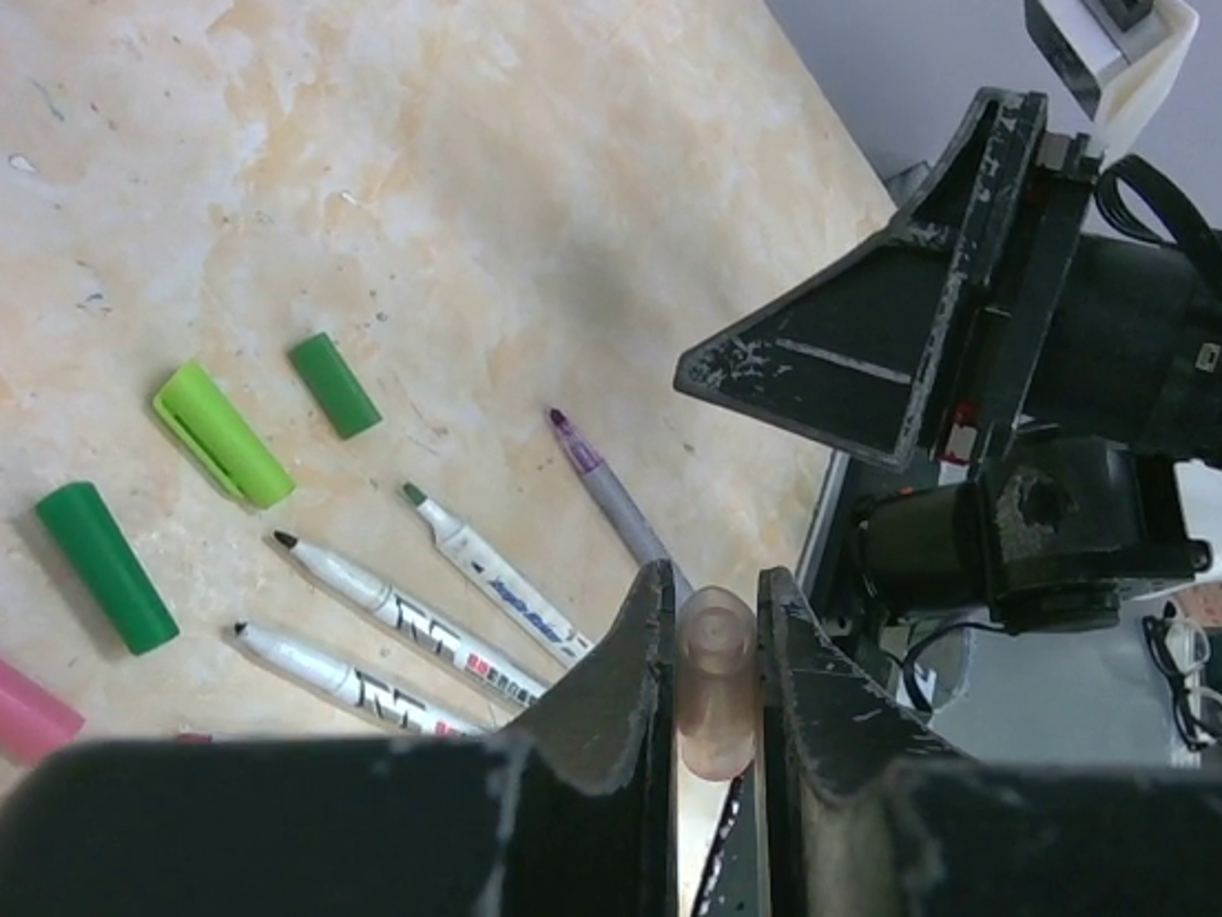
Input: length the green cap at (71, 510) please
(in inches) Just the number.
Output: 1.6
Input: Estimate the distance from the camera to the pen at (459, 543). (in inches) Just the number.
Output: 10.7
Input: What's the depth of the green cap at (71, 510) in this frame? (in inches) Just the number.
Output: 7.6
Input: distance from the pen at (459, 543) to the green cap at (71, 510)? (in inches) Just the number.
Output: 4.0
